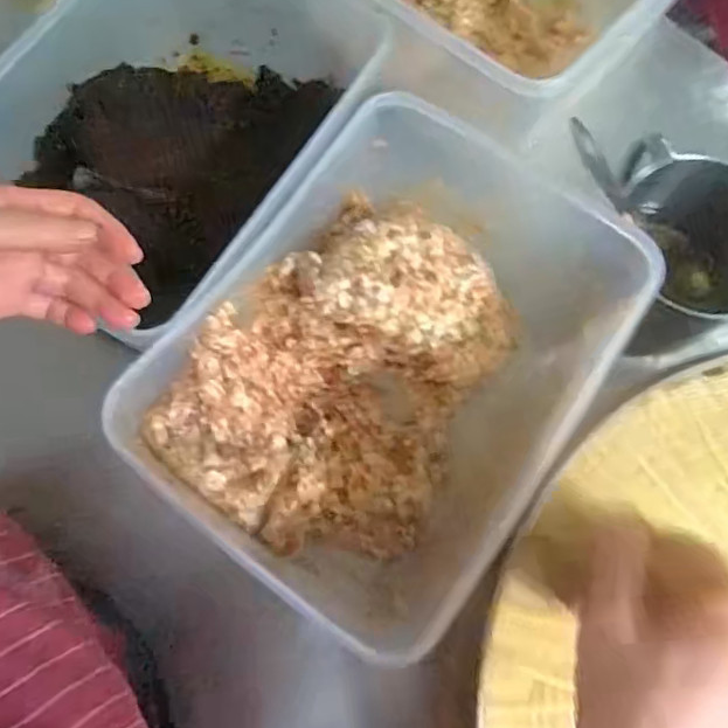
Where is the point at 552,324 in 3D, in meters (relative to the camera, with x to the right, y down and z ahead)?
(0.156, -0.035, 0.569)

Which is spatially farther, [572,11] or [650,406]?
[572,11]

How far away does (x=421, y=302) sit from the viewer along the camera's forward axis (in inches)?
18.49

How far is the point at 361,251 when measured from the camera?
462mm

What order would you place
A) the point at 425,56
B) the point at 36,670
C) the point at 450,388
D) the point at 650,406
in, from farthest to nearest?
the point at 425,56 → the point at 450,388 → the point at 650,406 → the point at 36,670

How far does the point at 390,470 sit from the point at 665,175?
0.301 m

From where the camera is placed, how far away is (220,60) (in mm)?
630

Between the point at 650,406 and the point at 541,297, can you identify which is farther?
the point at 541,297

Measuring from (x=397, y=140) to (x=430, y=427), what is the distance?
0.740 feet

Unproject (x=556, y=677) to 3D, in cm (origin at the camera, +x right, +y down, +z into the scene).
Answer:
(11.4, 18.5, 42.0)

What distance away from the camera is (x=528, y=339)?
0.578 meters

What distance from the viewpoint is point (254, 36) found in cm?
58.7

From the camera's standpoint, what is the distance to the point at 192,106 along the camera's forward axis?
573 millimetres

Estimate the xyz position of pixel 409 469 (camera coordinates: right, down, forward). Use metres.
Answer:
(0.033, 0.078, 0.516)

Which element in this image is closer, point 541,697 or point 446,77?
point 541,697

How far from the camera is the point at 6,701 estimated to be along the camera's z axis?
22.1 cm

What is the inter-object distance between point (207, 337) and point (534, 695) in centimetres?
30.0

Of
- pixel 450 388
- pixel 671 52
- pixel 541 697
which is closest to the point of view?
pixel 541 697

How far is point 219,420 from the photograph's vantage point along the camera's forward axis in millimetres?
440

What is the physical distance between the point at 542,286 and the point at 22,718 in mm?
459

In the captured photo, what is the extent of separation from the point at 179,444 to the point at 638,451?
12.09 inches

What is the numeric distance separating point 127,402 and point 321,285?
0.155 m

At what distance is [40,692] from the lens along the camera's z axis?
9.14 inches
